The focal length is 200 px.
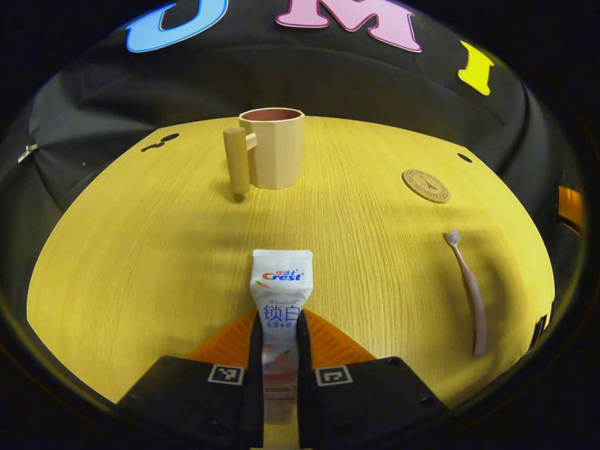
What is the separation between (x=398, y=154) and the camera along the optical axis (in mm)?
353

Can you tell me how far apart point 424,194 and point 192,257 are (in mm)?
325

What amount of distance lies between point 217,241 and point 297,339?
128 millimetres

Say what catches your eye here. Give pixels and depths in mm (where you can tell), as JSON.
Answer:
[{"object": "round coaster", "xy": [425, 185], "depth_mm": 283}, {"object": "white toothpaste tube", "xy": [281, 278], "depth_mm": 130}, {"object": "yellow wooden table", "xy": [146, 250], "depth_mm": 166}, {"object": "pink toothbrush", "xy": [478, 310]}, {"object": "beige cup", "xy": [272, 150], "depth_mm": 197}]

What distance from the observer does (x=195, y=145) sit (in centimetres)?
33.3

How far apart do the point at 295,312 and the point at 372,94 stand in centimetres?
55.6

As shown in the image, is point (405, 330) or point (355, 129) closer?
point (405, 330)

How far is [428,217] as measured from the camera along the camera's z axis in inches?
9.10

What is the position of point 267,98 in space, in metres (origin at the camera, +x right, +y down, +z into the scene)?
(-0.074, -0.374, 0.417)

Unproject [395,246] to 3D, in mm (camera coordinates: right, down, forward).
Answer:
(102, 25, 195)

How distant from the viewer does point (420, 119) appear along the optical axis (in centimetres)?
43.1

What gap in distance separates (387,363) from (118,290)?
23.2 cm

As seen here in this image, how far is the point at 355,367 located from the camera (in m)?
0.065

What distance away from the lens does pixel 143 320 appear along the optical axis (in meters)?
0.115

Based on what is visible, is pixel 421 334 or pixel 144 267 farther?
pixel 144 267

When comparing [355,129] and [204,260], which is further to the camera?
[355,129]

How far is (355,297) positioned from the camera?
15.5 cm

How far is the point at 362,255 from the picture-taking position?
0.185 metres
